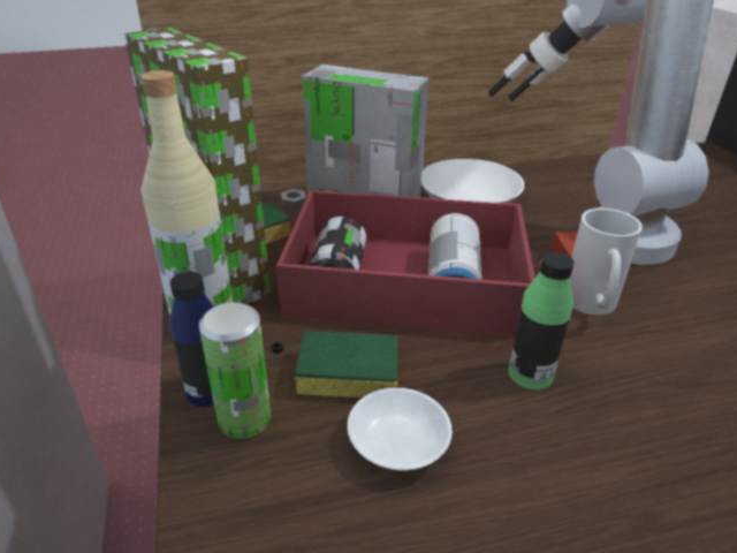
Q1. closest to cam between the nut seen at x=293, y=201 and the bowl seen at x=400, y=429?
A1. It looks like the bowl is nearer.

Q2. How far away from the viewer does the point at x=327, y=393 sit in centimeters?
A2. It's about 61.6 cm away.

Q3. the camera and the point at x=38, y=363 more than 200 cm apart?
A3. Nope

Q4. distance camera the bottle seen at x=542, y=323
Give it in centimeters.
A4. That's 58.4 cm.

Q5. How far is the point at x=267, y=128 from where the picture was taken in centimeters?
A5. It's 127.7 cm away.

